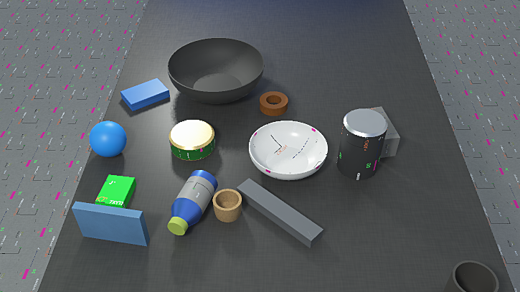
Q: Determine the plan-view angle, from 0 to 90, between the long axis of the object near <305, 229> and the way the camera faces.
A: Roughly 47°
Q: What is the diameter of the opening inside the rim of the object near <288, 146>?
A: Roughly 13.9 cm
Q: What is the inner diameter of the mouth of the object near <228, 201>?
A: Roughly 3.8 cm
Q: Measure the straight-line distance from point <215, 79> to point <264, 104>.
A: Roughly 15.2 cm
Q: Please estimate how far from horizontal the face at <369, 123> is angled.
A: Roughly 0°
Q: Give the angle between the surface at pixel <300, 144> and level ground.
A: Roughly 31°
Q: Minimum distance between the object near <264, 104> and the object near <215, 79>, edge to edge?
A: Roughly 2.1 cm
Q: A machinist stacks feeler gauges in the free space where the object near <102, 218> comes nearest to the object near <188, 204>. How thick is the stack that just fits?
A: Roughly 3.1 cm
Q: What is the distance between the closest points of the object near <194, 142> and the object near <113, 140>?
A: Roughly 7.8 cm
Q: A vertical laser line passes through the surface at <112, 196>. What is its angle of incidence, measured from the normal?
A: Roughly 0°
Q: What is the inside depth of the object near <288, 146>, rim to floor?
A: Roughly 3.8 cm
